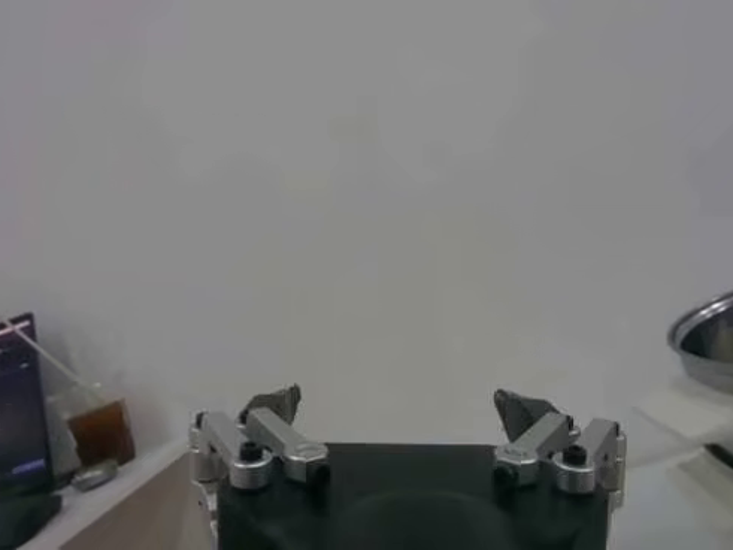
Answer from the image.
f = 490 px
**Question:** Give me the depth of the spot at pixel column 608, row 377.
a: 125cm
b: 259cm
c: 61cm
**Answer:** c

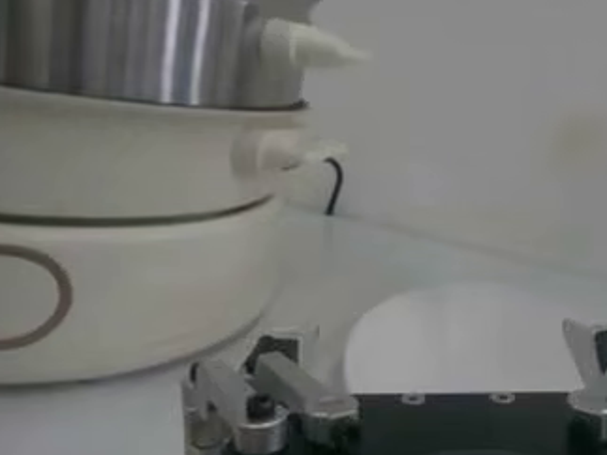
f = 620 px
**Question:** Give me the depth of the spot at pixel column 23, row 102.
a: 47cm
b: 17cm
c: 28cm
d: 78cm
**Answer:** c

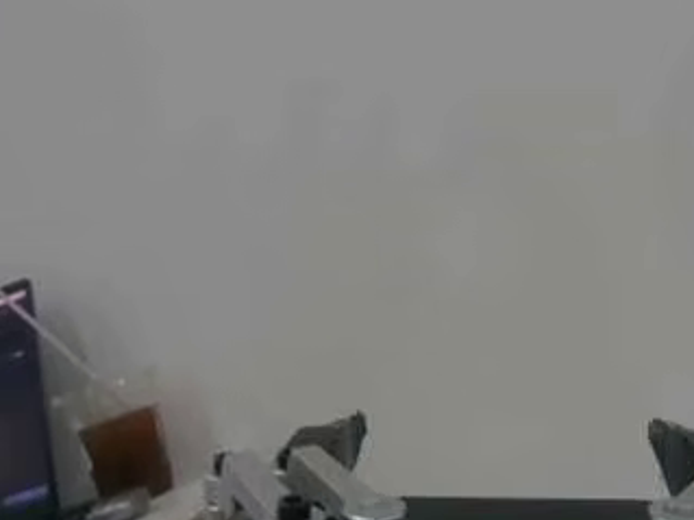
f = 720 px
**Question:** Give me the depth of the spot at pixel column 453, row 329.
a: 65cm
b: 134cm
**Answer:** a

